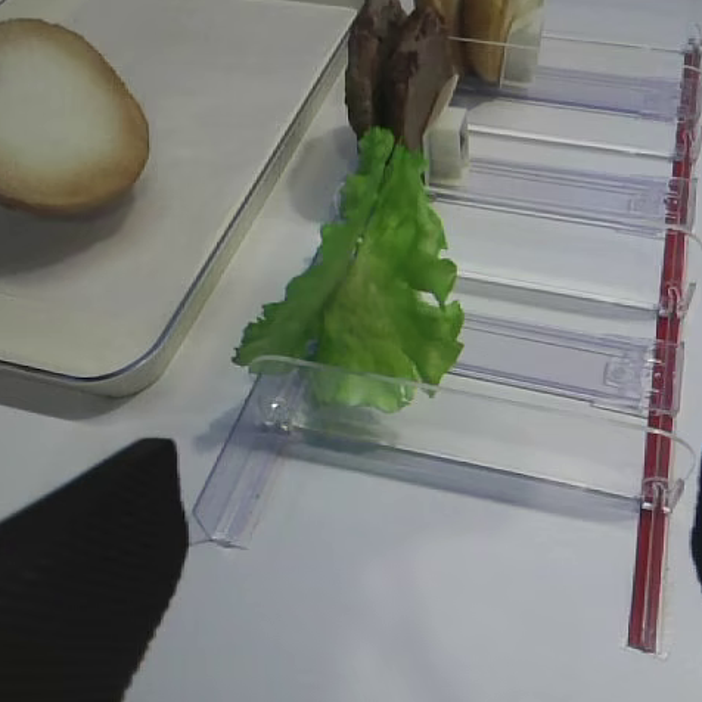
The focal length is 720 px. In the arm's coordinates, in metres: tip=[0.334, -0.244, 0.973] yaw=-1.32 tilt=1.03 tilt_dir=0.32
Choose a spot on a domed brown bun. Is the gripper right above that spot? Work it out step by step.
Domed brown bun: at (59, 130)
Spot straight below the gripper: (493, 675)
Error right in the picture: about -0.192 m
Error up in the picture: about 0.229 m
Picture right, in the arm's axes = (cos(yaw), sin(yaw)) = (cos(-1.32), sin(-1.32)) = (0.248, -0.969)
Picture up, in the arm's axes = (-sin(yaw), cos(yaw)) = (0.969, 0.248)
Move = error right * picture right + error up * picture up = -0.192 * (0.248, -0.969) + 0.229 * (0.969, 0.248) = (0.174, 0.243) m
Target = tip + move = (0.334, -0.244) + (0.174, 0.243) = (0.508, -0.001) m
Distance to move = sqrt(0.174^2 + 0.243^2) = 0.299 m
Lined up (within 0.02 m)? 0.299 >= 0.02, so no
